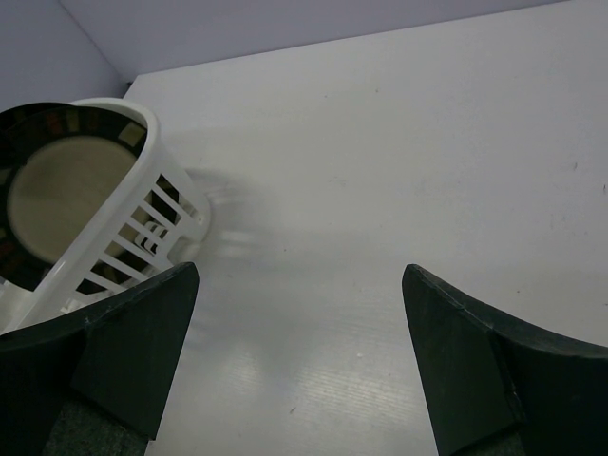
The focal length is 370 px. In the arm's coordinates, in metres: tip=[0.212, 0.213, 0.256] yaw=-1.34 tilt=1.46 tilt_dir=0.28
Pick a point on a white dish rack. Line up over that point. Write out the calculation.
White dish rack: at (55, 296)
Spot straight below the gripper: (404, 383)
Offset right in the picture ~ -0.272 m
Offset up in the picture ~ 0.058 m
Picture right, in the arm's axes = (cos(yaw), sin(yaw)) = (cos(-1.34), sin(-1.34)) = (0.229, -0.973)
Picture up, in the arm's axes = (-sin(yaw), cos(yaw)) = (0.973, 0.229)
Move = offset right * picture right + offset up * picture up = -0.272 * (0.229, -0.973) + 0.058 * (0.973, 0.229) = (-0.006, 0.278) m
Goal = tip + move = (0.212, 0.213) + (-0.006, 0.278) = (0.206, 0.491) m
Distance to move = sqrt((-0.006)**2 + 0.278**2) = 0.278 m
Lined up before the move (within 0.02 m)? 0.278 >= 0.02, so no
